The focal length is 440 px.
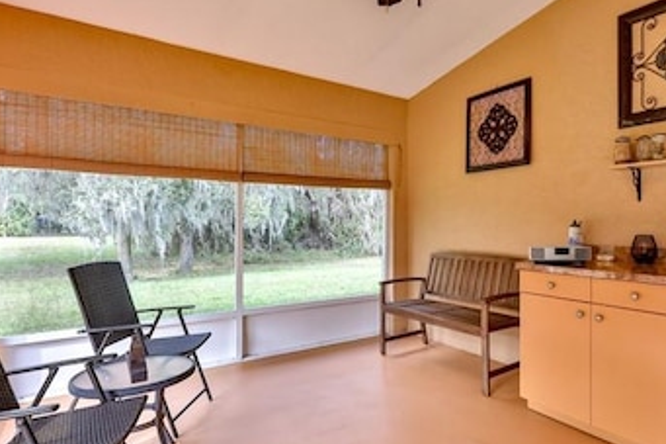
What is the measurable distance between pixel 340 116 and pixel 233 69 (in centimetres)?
104

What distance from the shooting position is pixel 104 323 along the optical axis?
112 inches

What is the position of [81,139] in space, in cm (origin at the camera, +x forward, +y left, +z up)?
(344, 170, 58)

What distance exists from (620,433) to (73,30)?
425 cm

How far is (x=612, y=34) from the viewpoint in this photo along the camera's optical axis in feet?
8.84

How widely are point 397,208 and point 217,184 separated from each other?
1.79 m

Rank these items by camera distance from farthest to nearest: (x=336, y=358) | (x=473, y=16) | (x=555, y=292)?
1. (x=336, y=358)
2. (x=473, y=16)
3. (x=555, y=292)

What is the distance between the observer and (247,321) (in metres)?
4.06

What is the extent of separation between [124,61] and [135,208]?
3.54 feet

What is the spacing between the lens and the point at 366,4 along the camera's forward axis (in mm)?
3117

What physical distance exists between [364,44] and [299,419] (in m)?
2.85

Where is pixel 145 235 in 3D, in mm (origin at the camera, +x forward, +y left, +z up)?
(3748, 1403, -107)

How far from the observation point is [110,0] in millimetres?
3086

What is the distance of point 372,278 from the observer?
15.4 ft

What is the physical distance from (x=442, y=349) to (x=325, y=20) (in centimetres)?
300

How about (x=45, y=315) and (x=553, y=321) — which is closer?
(x=553, y=321)

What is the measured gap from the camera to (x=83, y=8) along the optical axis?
3.19 metres

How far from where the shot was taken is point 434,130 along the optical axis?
4.36 meters

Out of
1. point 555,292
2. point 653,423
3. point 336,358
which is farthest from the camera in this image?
point 336,358

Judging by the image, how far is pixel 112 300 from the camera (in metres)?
3.00

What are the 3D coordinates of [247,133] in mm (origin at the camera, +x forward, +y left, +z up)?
(3985, 683, 761)

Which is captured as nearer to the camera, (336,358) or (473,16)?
(473,16)

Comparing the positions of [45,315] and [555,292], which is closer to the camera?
[555,292]
